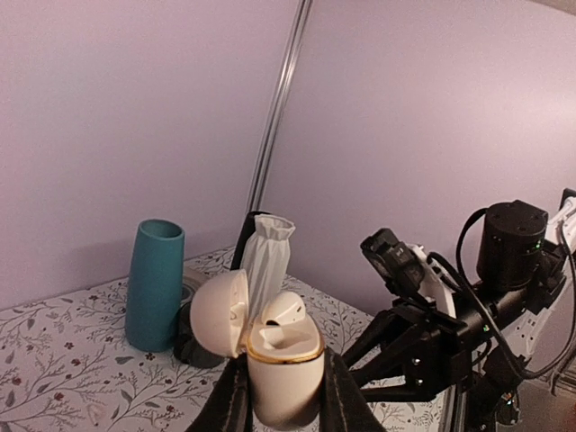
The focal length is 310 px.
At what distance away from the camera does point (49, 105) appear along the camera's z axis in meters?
0.38

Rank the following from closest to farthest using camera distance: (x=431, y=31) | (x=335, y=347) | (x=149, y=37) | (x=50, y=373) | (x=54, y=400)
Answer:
(x=54, y=400)
(x=50, y=373)
(x=149, y=37)
(x=335, y=347)
(x=431, y=31)

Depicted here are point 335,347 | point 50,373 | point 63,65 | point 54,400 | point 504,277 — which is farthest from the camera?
point 335,347

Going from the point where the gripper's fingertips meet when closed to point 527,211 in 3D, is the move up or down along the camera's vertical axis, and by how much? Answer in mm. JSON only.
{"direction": "up", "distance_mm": 52}

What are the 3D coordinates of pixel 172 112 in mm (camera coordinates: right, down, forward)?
(-238, -209, 598)

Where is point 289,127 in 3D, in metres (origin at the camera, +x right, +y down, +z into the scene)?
(0.013, -0.248, 0.883)

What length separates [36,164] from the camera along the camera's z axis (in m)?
0.39

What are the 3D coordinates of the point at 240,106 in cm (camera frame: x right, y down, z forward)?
(-11.6, -27.5, 76.7)

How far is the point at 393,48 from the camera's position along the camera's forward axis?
692 millimetres

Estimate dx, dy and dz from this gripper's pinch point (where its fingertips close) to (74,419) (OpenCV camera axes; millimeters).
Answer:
(-278, 222, 179)

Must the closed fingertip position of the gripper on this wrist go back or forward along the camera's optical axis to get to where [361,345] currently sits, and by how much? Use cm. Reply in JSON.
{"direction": "forward", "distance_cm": 14.9}

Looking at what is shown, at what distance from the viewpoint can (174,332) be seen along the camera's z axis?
0.46 m

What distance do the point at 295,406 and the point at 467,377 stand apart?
199 mm

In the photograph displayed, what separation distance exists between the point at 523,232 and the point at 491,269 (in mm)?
44

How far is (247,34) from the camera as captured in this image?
681 millimetres

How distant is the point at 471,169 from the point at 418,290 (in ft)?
1.80

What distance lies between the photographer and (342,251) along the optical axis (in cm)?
83.6

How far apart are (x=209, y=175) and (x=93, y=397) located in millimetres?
573

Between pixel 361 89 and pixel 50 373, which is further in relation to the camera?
pixel 361 89

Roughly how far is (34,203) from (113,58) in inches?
11.40

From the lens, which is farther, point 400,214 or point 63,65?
point 400,214

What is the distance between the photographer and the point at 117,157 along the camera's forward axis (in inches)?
20.65

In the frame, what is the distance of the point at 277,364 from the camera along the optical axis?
71mm

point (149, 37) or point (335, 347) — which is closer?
point (149, 37)

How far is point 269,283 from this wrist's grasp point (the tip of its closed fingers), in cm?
42.2

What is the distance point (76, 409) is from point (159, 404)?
0.406 feet

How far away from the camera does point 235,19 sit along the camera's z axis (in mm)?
628
